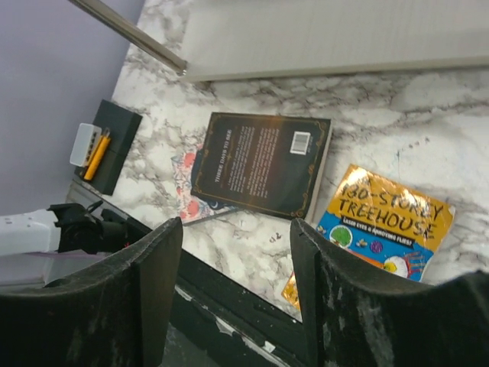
The estimated width of the dark brown book at (262, 166) is 5.6 inches.
